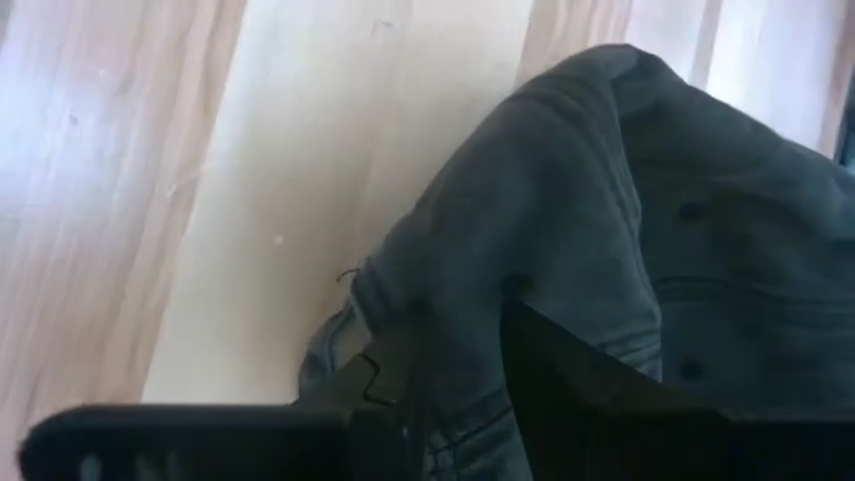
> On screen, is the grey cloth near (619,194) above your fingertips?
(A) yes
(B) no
(A)
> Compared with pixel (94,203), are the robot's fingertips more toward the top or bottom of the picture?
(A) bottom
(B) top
(A)
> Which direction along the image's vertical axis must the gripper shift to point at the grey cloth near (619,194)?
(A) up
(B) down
(A)
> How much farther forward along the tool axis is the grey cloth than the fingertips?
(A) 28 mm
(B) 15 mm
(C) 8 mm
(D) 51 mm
(A)
